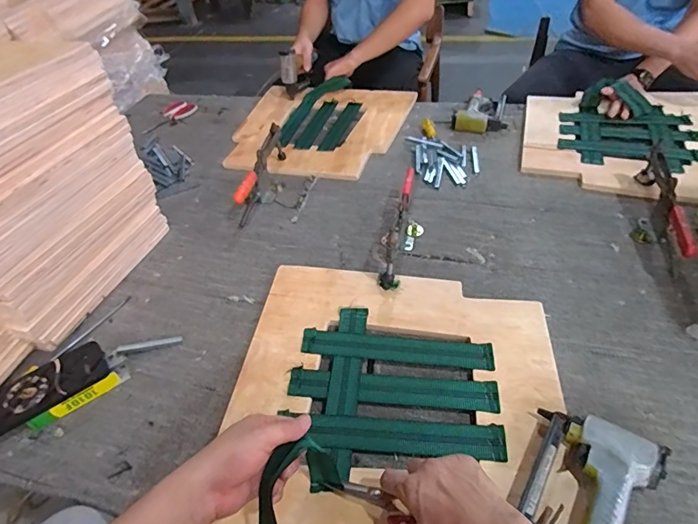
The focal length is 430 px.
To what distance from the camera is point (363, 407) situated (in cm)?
62.3

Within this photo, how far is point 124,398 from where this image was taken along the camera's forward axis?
676mm

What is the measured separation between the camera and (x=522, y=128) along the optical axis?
112.5 cm

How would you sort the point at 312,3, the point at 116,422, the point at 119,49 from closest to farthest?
the point at 116,422
the point at 312,3
the point at 119,49

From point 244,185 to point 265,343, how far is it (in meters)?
0.371

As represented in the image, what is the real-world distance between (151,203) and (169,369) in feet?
1.236

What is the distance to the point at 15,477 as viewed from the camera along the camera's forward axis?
23.94 inches

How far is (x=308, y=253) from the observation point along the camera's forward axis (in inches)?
34.68

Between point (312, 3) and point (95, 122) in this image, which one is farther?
point (312, 3)

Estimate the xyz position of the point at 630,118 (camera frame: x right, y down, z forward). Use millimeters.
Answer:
(710, -362, 1095)

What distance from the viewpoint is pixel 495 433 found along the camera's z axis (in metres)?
0.570

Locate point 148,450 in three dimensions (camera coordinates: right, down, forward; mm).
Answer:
(-284, 266, 614)

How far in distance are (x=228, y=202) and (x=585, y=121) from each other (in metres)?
0.927

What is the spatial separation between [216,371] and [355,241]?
1.211 ft

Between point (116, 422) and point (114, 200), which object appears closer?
point (116, 422)

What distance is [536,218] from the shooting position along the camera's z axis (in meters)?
0.891

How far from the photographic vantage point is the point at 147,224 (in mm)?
907

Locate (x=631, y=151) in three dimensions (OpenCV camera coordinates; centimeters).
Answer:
(65.6, -25.6, 100.7)

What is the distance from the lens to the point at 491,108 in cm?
121.4

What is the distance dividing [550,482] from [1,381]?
0.821 meters

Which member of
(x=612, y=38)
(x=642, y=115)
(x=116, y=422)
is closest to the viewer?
(x=116, y=422)

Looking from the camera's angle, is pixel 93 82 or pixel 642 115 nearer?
pixel 93 82

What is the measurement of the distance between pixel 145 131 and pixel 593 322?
4.188 feet
